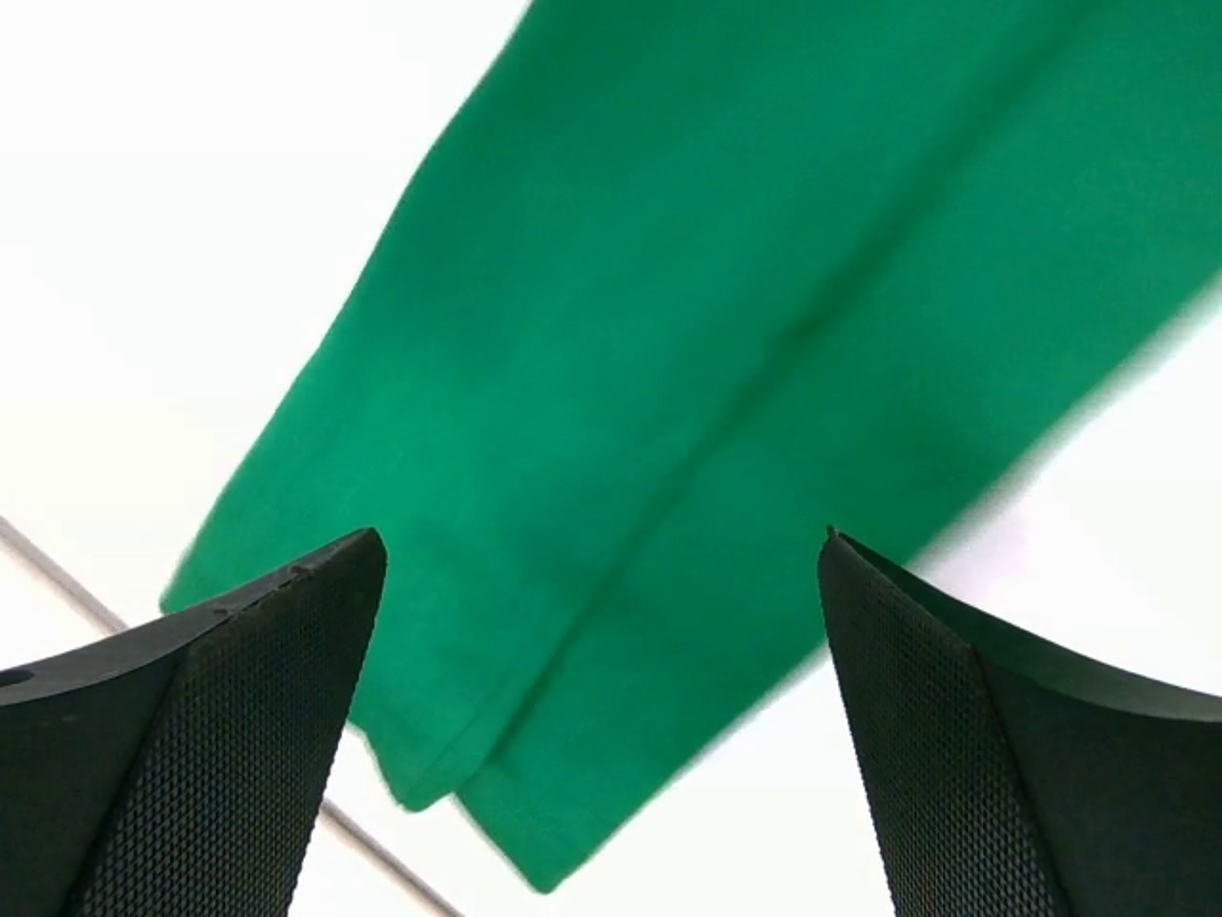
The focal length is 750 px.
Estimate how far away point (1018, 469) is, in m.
0.202
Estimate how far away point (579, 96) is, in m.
0.191
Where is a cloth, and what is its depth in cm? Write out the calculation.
Location: (726, 325)
Edges: (483, 82), (923, 549)
Size in pixels = √((923 - 483)² + (549 - 82)²) = 642 px
Actual size ≈ 17.4 cm
Depth = focal length × actual size / size in pixels = 750 × 17.4 / 642 = 20.3 cm
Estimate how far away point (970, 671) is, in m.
0.084
